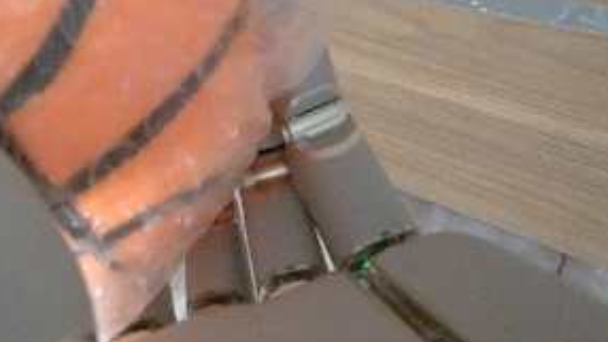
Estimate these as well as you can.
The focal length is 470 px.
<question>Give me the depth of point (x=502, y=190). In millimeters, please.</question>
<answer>484</answer>
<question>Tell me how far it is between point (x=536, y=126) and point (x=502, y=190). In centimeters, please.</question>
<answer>9.3</answer>
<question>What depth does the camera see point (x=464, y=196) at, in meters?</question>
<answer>0.518</answer>
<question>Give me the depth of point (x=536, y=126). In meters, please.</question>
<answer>0.403</answer>
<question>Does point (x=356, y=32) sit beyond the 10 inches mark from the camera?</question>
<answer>Yes.</answer>
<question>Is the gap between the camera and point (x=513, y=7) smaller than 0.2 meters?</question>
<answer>No.</answer>
